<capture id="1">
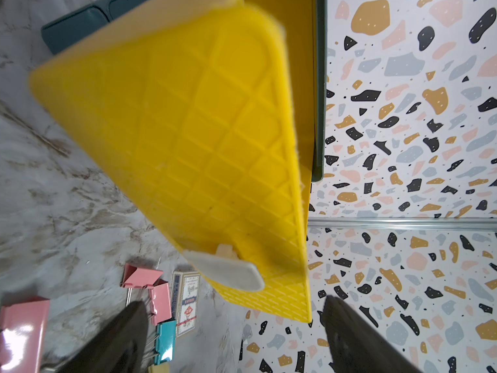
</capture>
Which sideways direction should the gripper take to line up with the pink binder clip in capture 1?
Left
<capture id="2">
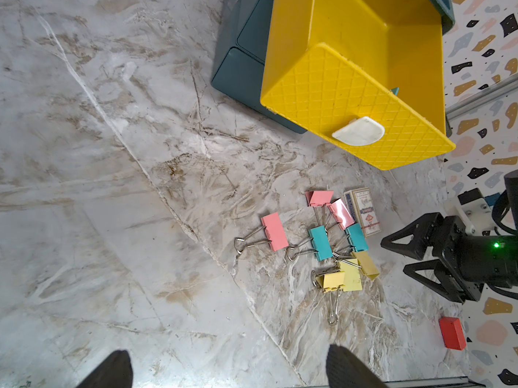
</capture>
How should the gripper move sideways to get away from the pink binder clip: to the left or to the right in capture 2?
Left
